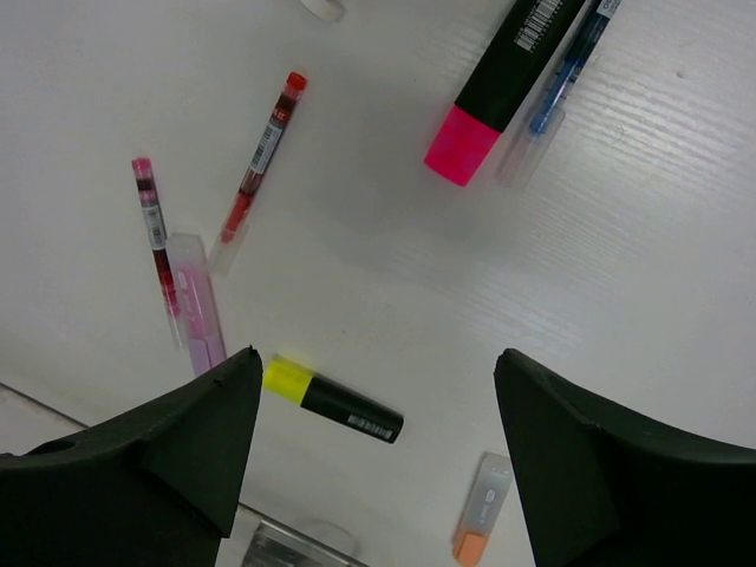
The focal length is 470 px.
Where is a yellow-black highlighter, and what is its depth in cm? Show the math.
Position in the image: (302, 386)
Edge pixels: (325, 416), (341, 385)
Size in the image = √((341 − 325)² + (416 − 385)²) = 35 px
True size ≈ 2.5 cm
Distance from the camera = focal length × true size ÷ size in the image = 470 × 2.5 ÷ 35 = 33.6 cm
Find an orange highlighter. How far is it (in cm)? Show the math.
Position in the image: (494, 477)
Edge pixels: (467, 505), (496, 516)
Size in the image = √((496 − 467)² + (516 − 505)²) = 31 px
True size ≈ 2.2 cm
Distance from the camera = focal length × true size ÷ size in the image = 470 × 2.2 ÷ 31 = 33.4 cm
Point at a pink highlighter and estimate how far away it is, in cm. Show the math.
Position in the image: (184, 247)
Edge pixels: (179, 306), (213, 299)
Size in the image = √((213 − 179)² + (306 − 299)²) = 35 px
True size ≈ 2.4 cm
Distance from the camera = focal length × true size ÷ size in the image = 470 × 2.4 ÷ 35 = 32.2 cm
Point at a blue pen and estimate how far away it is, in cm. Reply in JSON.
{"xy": [536, 135], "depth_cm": 22.5}
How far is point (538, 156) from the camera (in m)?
0.233
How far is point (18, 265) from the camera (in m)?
0.360
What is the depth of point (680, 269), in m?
0.243
